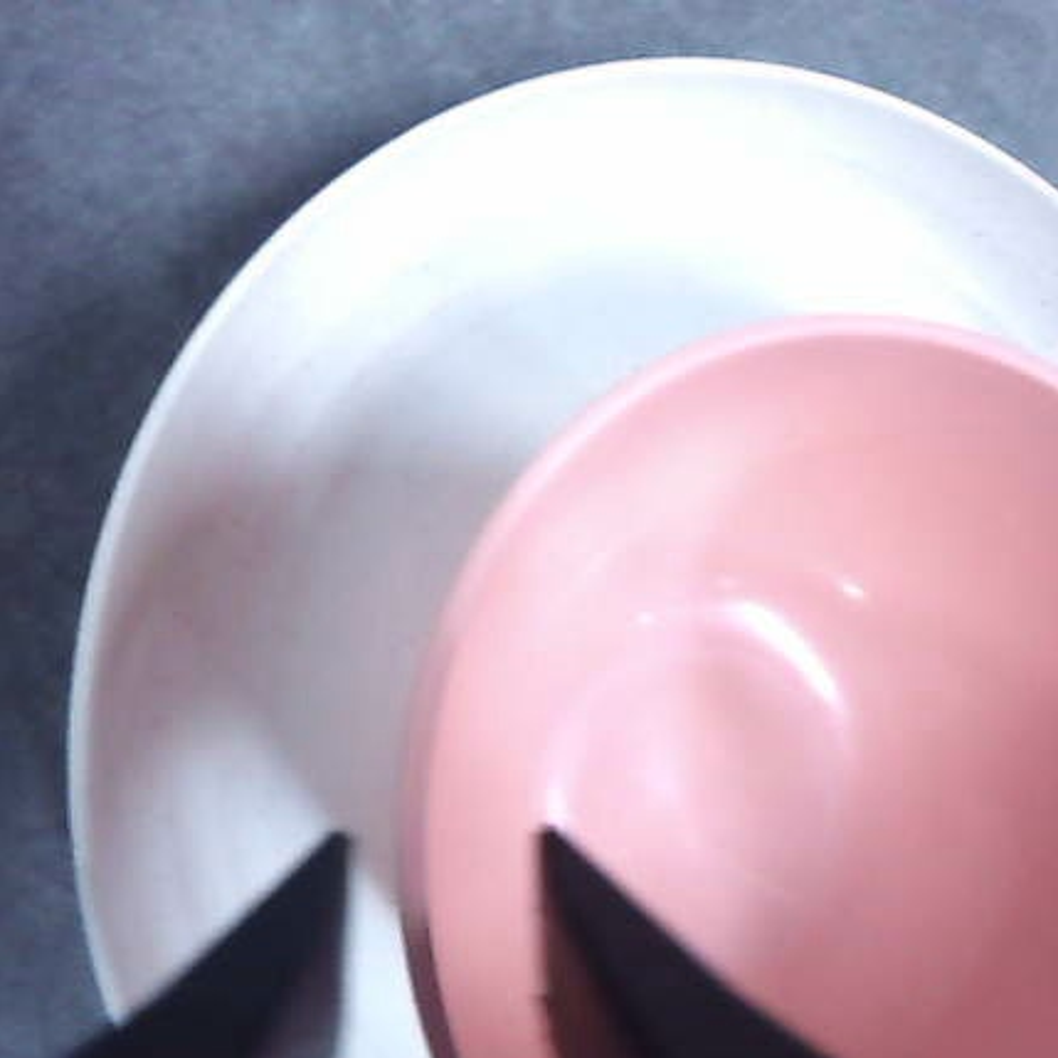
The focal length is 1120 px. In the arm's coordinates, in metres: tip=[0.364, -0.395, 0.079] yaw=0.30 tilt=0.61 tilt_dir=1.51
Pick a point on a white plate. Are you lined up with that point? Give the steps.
White plate: pixel (590, 220)
Going straight down, the gripper lands at: (450, 862)
Error right in the image ≈ 0.030 m
Error up in the image ≈ 0.097 m
Image right, in the arm's axes = (cos(yaw), sin(yaw)) = (cos(0.30), sin(0.30)) = (0.955, 0.296)
Image up, in the arm's axes = (-sin(yaw), cos(yaw)) = (-0.296, 0.955)
Move = error right * image right + error up * image up = 0.030 * (0.955, 0.296) + 0.097 * (-0.296, 0.955) = (0.000, 0.102) m
Target = tip + move = (0.364, -0.395) + (0.000, 0.102) = (0.364, -0.293) m
Distance to move = sqrt(0.000^2 + 0.102^2) = 0.102 m
Lined up (within 0.02 m)? 0.102 >= 0.02, so no
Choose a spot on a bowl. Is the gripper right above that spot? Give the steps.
Bowl: pixel (832, 630)
Going straight down, the gripper lands at: (450, 862)
Error right in the image ≈ 0.072 m
Error up in the image ≈ 0.035 m
Image right, in the arm's axes = (cos(yaw), sin(yaw)) = (cos(0.30), sin(0.30)) = (0.955, 0.296)
Image up, in the arm's axes = (-sin(yaw), cos(yaw)) = (-0.296, 0.955)
Move = error right * image right + error up * image up = 0.072 * (0.955, 0.296) + 0.035 * (-0.296, 0.955) = (0.058, 0.055) m
Target = tip + move = (0.364, -0.395) + (0.058, 0.055) = (0.422, -0.340) m
Distance to move = sqrt(0.058^2 + 0.055^2) = 0.080 m
Lined up (within 0.02 m)? 0.080 >= 0.02, so no
